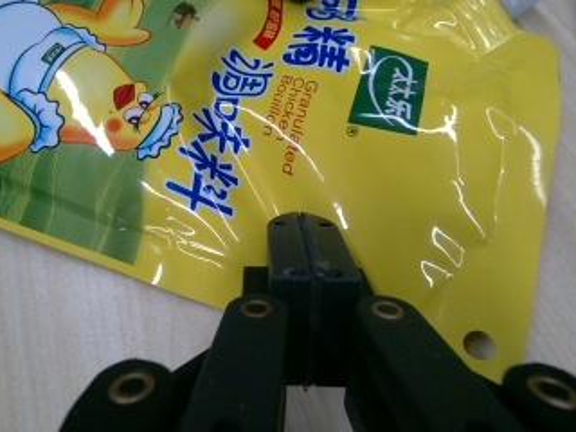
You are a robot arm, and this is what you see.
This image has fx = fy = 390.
Which is farther from the spot the photo was taken from, pixel (6,310) or pixel (398,389)?
A) pixel (398,389)
B) pixel (6,310)
B
For the log: distance between pixel (285,290) and pixel (398,389)?
A) 0.025 meters
B) 0.054 meters
A
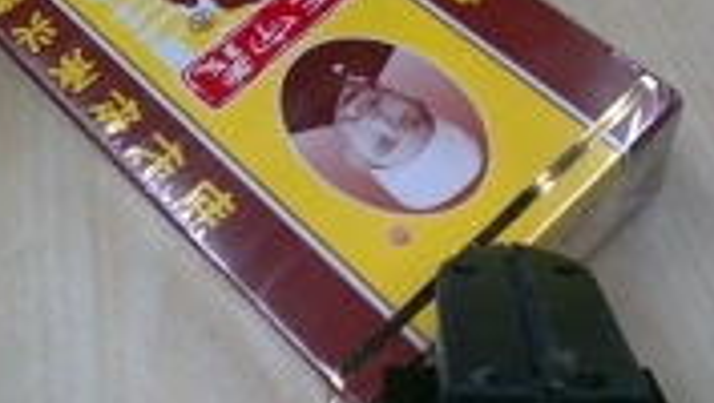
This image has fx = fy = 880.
For the log: distance between pixel (66,74) and pixel (357,42)?
A) 0.021 meters
B) 0.085 meters
C) 0.042 meters
D) 0.169 meters
C
